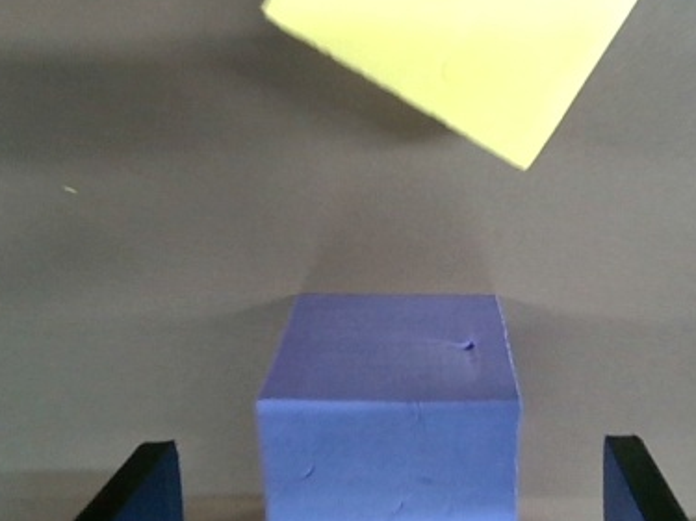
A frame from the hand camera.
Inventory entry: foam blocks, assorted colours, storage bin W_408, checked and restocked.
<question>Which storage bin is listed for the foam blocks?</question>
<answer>Bin W_408</answer>
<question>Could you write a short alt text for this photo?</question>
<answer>A gripper's view of a bluish-purple block near a yellow shape on a grey surface.</answer>
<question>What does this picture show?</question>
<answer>It shows a bluish-purple block and part of a yellow object on a plain grey surface, with two dark gripper tips at the bottom edge.</answer>
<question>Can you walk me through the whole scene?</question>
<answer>A bluish-purple block with a few small nicks sits on a grey surface, between two dark gripper tips at the lower edge. Above it, a bright yellow object with straight edges is cut off by the top of the frame. Soft shadows fall across the surface around them.</answer>
